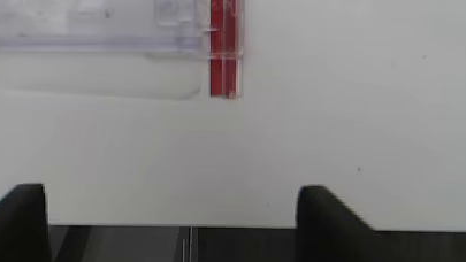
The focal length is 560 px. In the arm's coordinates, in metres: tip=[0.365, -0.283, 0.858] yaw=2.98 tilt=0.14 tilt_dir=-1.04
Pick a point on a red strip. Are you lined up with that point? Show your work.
Red strip: at (224, 23)
Going straight down, the gripper lands at: (193, 91)
Offset right in the picture ≈ 0.012 m
Offset up in the picture ≈ 0.027 m
Picture right, in the arm's axes = (cos(yaw), sin(yaw)) = (cos(2.98), sin(2.98)) = (-0.987, 0.161)
Picture up, in the arm's axes = (-sin(yaw), cos(yaw)) = (-0.161, -0.987)
Move = offset right · picture right + offset up · picture up = 0.012 · (-0.987, 0.161) + 0.027 · (-0.161, -0.987) = (-0.016, -0.025) m
New position = tip + move = (0.365, -0.283) + (-0.016, -0.025) = (0.349, -0.308) m
Length of the move = √((-0.016)² + (-0.025)²) = 0.030 m
Lined up (within 0.02 m)? 0.030 ≥ 0.02, so no
